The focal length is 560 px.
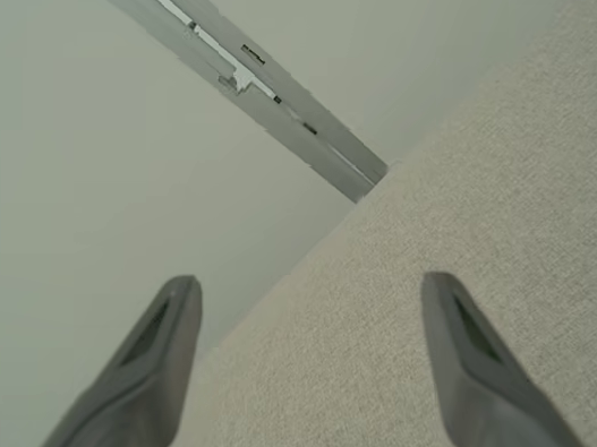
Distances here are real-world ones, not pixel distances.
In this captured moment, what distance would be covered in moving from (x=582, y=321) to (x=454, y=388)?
0.576ft

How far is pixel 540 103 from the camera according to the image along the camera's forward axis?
36.1 centimetres

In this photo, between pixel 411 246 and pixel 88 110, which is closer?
pixel 411 246

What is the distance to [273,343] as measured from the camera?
43.2 cm

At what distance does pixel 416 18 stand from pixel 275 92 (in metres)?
0.200

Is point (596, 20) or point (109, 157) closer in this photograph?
point (596, 20)

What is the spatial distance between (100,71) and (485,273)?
58.6cm

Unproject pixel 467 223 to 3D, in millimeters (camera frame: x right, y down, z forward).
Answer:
(101, 0, 335)

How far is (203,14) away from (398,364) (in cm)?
54.7

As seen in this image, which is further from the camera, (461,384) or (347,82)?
(347,82)

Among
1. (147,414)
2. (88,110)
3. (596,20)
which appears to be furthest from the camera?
(88,110)

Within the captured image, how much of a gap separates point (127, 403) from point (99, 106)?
0.715 m

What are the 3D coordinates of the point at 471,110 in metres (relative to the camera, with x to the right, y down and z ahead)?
(0.135, -0.088, 0.438)

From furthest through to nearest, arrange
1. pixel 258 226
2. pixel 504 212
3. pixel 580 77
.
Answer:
pixel 258 226
pixel 580 77
pixel 504 212

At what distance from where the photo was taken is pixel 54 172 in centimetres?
76.2

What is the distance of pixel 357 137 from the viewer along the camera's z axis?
780mm

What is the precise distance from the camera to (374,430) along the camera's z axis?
0.284 m

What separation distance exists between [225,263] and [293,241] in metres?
0.108

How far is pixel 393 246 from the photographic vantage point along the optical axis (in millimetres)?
384

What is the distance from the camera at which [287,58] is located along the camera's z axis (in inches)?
28.62

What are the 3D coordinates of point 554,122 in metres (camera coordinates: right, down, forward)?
(0.152, -0.060, 0.334)

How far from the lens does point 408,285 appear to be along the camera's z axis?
0.340 meters

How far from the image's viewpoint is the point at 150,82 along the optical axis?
720 millimetres
